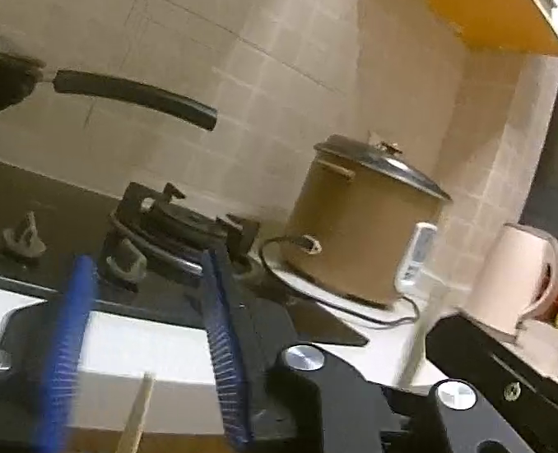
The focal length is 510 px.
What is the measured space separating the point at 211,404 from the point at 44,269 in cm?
17.4

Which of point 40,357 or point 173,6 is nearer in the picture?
point 40,357

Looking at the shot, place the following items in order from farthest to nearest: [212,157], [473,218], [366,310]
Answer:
[473,218]
[212,157]
[366,310]

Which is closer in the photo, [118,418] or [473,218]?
[118,418]

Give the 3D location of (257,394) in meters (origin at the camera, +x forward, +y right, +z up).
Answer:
(0.080, -0.002, -0.027)

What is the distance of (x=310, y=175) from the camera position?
2.927 feet

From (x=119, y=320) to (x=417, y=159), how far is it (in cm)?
111.9

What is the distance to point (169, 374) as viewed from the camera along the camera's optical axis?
33.8 centimetres

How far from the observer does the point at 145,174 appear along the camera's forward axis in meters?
0.90

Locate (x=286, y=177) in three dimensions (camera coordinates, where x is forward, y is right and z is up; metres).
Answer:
(1.101, 0.017, 0.104)

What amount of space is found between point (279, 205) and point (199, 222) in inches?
18.18

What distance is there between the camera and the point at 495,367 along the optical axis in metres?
0.14

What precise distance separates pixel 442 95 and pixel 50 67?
1038 millimetres

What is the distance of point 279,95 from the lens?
3.339 ft

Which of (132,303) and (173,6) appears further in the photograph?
(173,6)

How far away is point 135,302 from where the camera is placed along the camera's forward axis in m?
0.41

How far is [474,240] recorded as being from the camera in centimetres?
131.4

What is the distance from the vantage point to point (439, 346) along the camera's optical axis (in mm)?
161

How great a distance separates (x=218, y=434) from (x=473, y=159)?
1146mm

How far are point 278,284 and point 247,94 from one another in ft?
1.43

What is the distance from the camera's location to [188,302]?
1.578ft

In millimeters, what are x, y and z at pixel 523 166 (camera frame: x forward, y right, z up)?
(1360, 725, 141)

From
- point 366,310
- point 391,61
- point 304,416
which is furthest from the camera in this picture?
point 391,61
